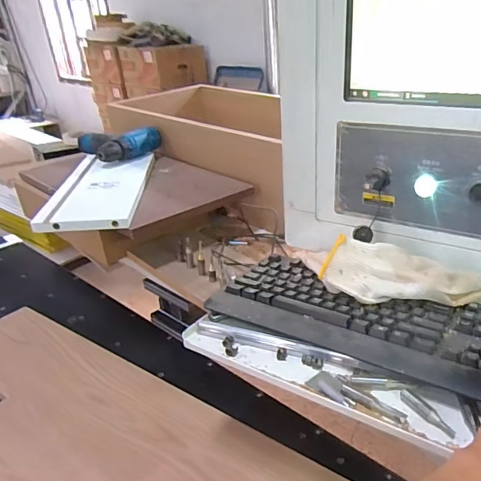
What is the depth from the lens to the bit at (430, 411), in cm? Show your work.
Edge pixels: (400, 390), (455, 436)
Real size across the view ≈ 7.1 cm
Size in pixels = sqrt((455 - 400)^2 + (436 - 390)^2) = 72 px
Focal length ≈ 440 px
Distance = focal length * real size / size in pixels = 440 * 7.1 / 72 = 43.4 cm
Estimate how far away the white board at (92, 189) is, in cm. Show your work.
Edge pixels: (31, 226), (154, 155)
Real size across the view ≈ 27.8 cm
Size in pixels = sqrt((154 - 31)^2 + (226 - 155)^2) = 142 px
Distance = focal length * real size / size in pixels = 440 * 27.8 / 142 = 86.1 cm
